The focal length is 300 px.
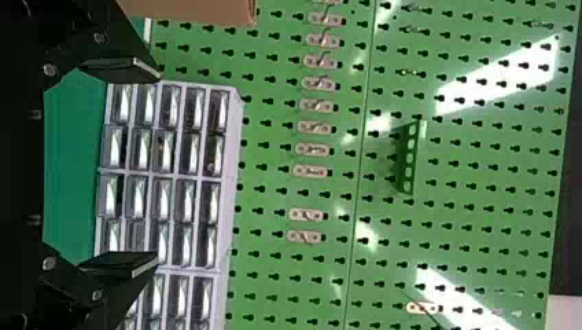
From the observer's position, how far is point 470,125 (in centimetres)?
77.5

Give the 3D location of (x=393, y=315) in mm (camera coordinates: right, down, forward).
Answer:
(266, 389, 776)

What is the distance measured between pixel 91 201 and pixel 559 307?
1323 millimetres

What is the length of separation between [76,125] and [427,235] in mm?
812

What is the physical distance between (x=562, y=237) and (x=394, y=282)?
0.574m

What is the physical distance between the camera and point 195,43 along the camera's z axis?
2.436ft

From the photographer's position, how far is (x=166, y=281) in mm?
569

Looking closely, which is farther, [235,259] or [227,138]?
[235,259]

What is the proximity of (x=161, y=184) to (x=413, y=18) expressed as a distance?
28.86 inches

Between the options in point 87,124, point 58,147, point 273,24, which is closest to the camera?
point 58,147

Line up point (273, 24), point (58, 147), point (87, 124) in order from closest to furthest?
point (58, 147), point (87, 124), point (273, 24)

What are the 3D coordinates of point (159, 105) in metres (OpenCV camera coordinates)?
(-0.256, -0.121, 0.570)

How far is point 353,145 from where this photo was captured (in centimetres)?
76.1

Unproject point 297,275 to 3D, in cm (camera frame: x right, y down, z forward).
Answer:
(1.2, 28.5, 78.2)

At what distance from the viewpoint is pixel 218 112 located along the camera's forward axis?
583mm

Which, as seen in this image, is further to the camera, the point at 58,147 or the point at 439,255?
the point at 439,255

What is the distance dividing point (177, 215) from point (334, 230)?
1.269 feet

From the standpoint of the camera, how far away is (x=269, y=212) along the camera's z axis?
0.754 metres

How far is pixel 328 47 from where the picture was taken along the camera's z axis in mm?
757

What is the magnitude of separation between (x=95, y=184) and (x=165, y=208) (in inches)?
5.53

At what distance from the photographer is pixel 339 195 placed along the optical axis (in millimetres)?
760

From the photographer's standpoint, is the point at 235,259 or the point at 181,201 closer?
the point at 181,201

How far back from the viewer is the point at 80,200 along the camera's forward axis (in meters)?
0.521
